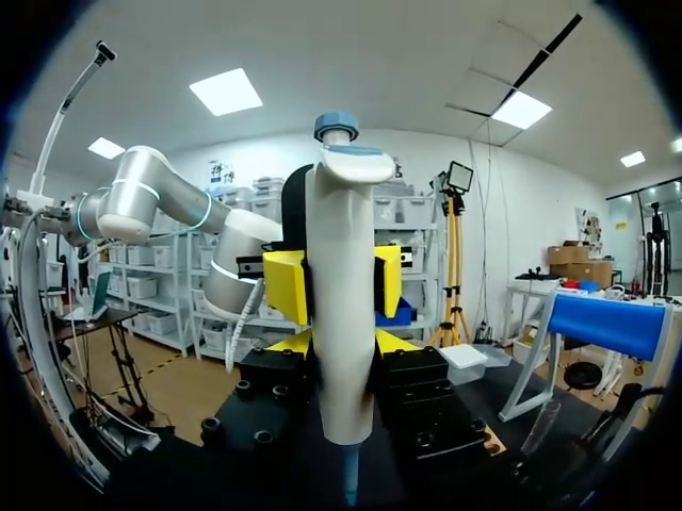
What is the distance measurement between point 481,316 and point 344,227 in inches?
112.71

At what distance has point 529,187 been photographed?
2366 millimetres

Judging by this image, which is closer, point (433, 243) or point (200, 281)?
point (433, 243)

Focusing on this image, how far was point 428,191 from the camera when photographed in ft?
7.746

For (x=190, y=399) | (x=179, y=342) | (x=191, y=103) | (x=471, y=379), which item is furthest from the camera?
(x=179, y=342)

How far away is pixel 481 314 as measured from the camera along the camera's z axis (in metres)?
2.274

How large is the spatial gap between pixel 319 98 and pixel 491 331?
129.51 inches

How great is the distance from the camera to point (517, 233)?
233.8 centimetres

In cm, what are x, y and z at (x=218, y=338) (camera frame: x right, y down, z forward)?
(-124.4, 87.4, 183.2)

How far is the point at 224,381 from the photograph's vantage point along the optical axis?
4.911 ft

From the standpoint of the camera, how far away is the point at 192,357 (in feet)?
5.911

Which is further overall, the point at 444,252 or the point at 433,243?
the point at 433,243

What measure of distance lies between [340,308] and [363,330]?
13mm

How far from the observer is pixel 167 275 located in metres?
2.302

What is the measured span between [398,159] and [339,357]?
8.587 feet

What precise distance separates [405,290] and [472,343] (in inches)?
45.52

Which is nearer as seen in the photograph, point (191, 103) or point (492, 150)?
point (191, 103)

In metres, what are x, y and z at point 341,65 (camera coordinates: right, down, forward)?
(-0.034, -1.501, 1.383)

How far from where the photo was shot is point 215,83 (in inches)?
52.53

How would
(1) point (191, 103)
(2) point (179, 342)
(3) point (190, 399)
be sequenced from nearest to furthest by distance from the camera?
(3) point (190, 399) → (1) point (191, 103) → (2) point (179, 342)

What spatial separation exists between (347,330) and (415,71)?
210.1 cm

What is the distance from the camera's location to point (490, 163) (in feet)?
7.846

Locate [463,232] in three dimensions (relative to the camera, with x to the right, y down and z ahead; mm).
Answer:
(1346, -190, 2330)
